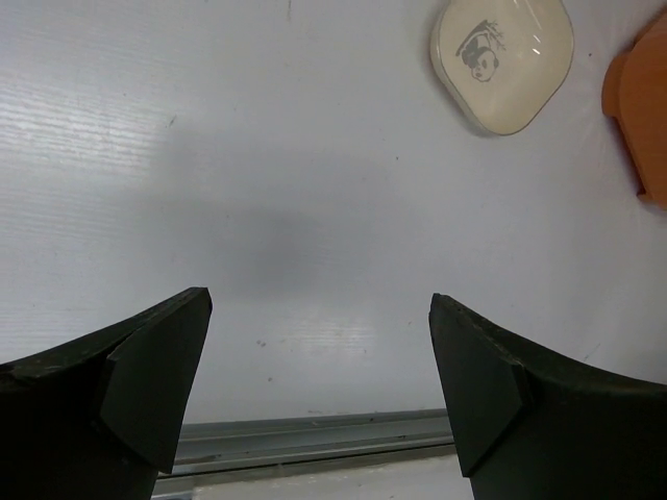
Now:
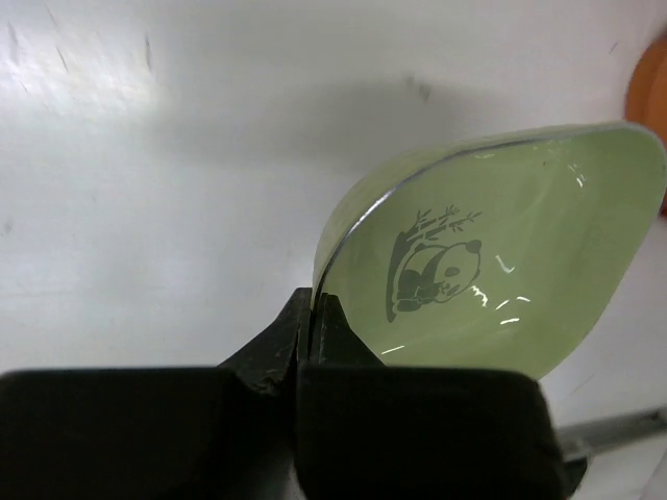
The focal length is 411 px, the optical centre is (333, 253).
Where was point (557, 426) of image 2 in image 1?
on the gripper
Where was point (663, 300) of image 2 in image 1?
[649, 283]
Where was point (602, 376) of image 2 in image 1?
[608, 354]
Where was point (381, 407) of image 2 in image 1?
on the gripper
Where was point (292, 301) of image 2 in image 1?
on the gripper
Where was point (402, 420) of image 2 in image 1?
on the gripper
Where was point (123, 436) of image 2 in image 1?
on the gripper
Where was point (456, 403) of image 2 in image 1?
on the gripper
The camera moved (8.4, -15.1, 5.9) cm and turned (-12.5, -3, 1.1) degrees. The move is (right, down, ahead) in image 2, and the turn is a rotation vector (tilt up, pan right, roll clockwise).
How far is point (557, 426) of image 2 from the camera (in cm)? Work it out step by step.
In image 1: it moves with the camera, so can't triangulate
Depth by eye ~ 3.1 cm
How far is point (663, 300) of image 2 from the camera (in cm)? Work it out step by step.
In image 1: (649, 283)
Lens distortion: small
With the camera's turn undone = (649, 283) rotated by (12.5, 3, -1.1) degrees = (688, 186)
Shift in y = 186 - 300 = -114 px
Pixels from centre = 186 - 253 = -67 px
Depth = (focal length * move down - pixels from centre * move ahead) / shift = (411 * (-15.1) - (-67) * 5.9) / (-114) = (-6206.1 - (-395.3)) / (-114) = -5810.8 / (-114) = 51.0 cm
